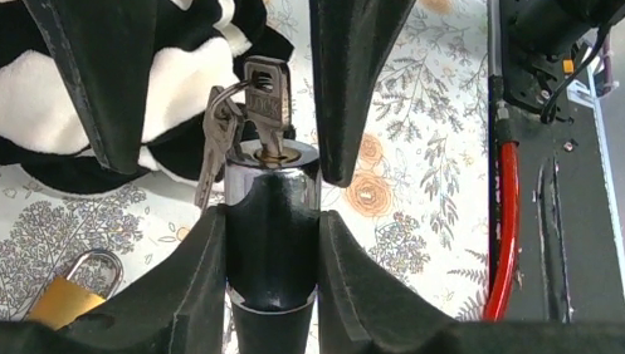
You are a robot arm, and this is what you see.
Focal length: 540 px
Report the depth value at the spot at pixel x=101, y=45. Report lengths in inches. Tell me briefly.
About 5.1in from the camera.

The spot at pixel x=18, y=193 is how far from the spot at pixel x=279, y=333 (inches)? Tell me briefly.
My estimate is 9.9in.

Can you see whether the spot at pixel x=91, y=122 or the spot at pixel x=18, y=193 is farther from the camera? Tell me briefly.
The spot at pixel x=18, y=193.

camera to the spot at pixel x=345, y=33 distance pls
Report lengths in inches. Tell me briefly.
4.2in.

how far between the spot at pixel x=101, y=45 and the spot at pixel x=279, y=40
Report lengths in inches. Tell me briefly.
Best guess: 12.6in.

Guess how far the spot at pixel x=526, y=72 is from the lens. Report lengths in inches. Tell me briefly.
Estimated at 21.5in.

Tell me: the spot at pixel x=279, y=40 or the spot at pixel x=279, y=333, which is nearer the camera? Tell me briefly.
The spot at pixel x=279, y=333.

